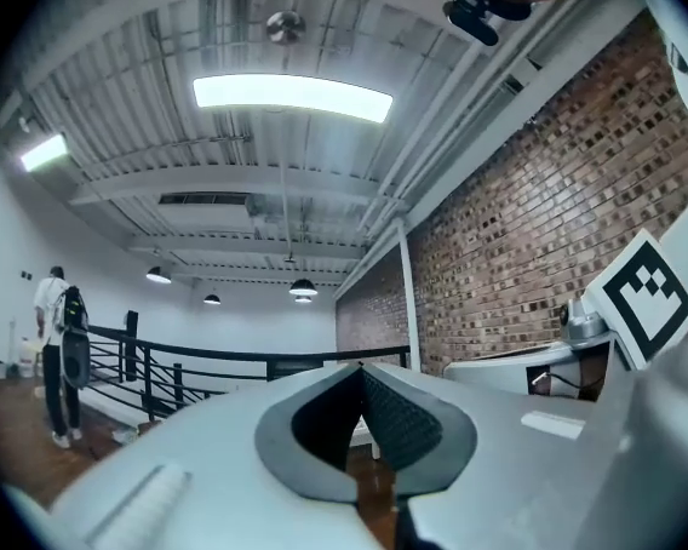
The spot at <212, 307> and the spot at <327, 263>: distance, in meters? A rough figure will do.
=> My estimate is 4.08 m.
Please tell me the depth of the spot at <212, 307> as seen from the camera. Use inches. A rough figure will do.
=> It's roughly 209 in from the lens.
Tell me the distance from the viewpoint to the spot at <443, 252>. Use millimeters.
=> Estimated at 1612 mm.
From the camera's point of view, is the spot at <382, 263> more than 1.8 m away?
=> Yes
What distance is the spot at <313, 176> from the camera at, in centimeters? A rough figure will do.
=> Roughly 200 cm.
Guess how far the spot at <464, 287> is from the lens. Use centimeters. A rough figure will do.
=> Around 134 cm.
